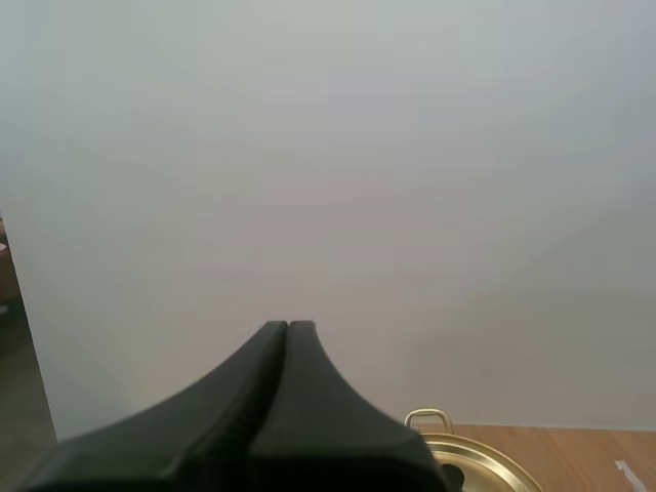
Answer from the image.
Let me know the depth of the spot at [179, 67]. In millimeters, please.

Its depth is about 460 millimeters.

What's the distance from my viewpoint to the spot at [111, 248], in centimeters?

52.4 centimeters.

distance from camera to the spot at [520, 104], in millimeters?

448 millimeters or so.

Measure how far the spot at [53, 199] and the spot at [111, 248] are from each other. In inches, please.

It comes to 3.7 inches.

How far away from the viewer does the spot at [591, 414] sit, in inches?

Looks like 20.9 inches.

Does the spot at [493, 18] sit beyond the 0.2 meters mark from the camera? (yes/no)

Yes.

